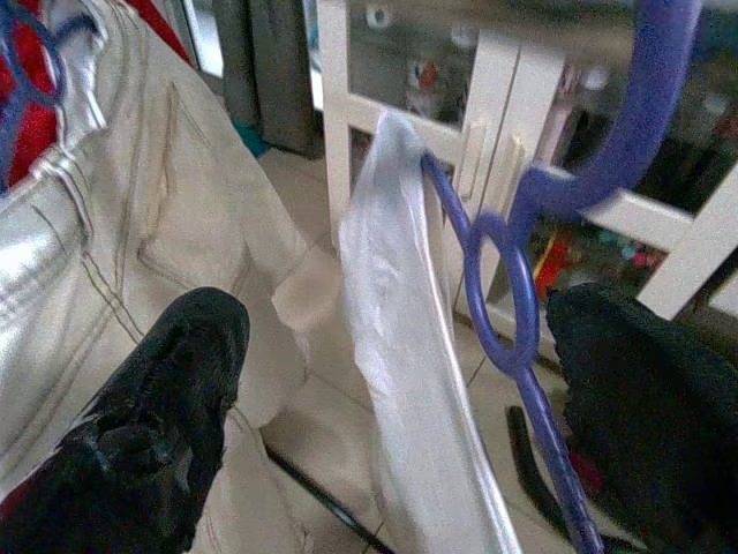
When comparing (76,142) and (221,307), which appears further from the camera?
(76,142)

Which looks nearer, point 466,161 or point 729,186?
point 729,186

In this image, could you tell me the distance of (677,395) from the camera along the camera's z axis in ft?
0.216

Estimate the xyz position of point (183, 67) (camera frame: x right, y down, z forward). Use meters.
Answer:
(-0.126, -0.142, 0.320)

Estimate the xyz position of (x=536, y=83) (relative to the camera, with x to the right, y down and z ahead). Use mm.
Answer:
(230, -256, 627)

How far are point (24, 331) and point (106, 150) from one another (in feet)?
0.318

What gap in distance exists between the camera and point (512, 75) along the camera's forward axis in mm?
637

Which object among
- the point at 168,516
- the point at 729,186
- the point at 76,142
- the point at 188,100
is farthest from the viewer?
the point at 729,186

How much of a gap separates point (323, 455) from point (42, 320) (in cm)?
76.0

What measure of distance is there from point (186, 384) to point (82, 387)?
0.219 m

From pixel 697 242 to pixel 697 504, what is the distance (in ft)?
2.286

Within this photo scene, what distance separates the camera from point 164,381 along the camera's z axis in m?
0.069

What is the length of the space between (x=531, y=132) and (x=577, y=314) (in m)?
0.657

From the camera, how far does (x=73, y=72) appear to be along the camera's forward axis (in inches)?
8.82

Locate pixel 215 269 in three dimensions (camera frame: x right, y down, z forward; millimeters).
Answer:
(-119, -3, 365)

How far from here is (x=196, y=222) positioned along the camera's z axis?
33.7 cm

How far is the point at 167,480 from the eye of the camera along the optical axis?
0.064 metres

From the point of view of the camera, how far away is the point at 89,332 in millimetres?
248

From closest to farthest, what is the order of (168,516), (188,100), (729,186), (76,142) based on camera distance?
(168,516) → (76,142) → (188,100) → (729,186)

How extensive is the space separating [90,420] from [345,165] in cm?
94.7

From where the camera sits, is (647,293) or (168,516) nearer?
(168,516)

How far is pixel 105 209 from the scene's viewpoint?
246 millimetres

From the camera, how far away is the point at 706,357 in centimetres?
6.7
